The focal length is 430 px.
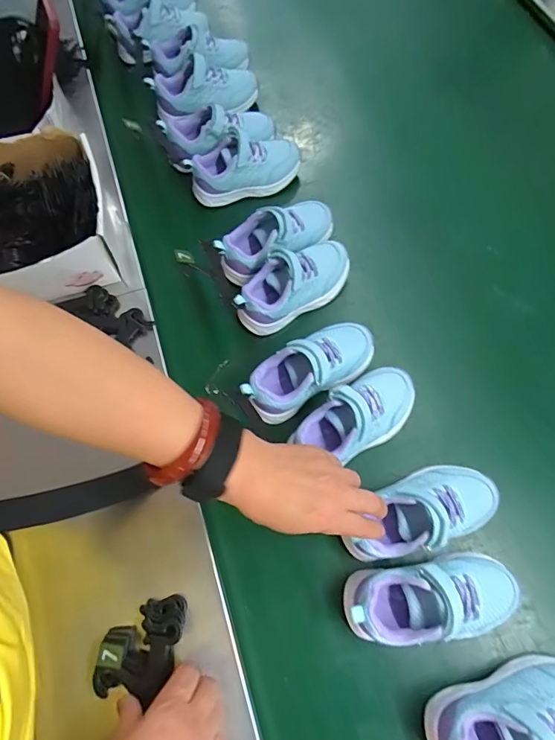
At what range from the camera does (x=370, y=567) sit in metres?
0.441

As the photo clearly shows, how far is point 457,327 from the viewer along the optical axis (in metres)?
0.887

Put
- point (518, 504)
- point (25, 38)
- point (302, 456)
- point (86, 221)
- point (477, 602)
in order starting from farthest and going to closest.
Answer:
point (518, 504), point (25, 38), point (86, 221), point (477, 602), point (302, 456)

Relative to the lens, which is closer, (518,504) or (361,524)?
(361,524)

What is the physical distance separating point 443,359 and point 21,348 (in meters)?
0.836

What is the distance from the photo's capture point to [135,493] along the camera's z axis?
433mm

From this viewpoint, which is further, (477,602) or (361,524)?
(477,602)

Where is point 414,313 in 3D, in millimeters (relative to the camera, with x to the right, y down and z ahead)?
(281, -117, 878)

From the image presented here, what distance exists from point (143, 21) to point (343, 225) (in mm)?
459

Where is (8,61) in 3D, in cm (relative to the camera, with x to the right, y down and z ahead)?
(-40.0, -45.8, 63.6)

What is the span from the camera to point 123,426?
27.3cm

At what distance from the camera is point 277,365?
50.1cm

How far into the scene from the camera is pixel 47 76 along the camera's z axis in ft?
1.850

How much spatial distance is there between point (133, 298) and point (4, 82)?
438mm

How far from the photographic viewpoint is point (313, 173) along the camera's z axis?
0.647 meters

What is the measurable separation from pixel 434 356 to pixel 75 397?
2.616ft

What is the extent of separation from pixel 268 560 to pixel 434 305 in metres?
0.618

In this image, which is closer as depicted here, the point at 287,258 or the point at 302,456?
the point at 302,456

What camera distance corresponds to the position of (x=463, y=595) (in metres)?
0.393

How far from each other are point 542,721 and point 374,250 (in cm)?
67.0

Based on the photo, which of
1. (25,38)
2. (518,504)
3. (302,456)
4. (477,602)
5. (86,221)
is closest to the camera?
(302,456)

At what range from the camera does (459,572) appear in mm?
401

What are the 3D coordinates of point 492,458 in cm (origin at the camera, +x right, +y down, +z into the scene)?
(45.2, 18.5, 90.0)
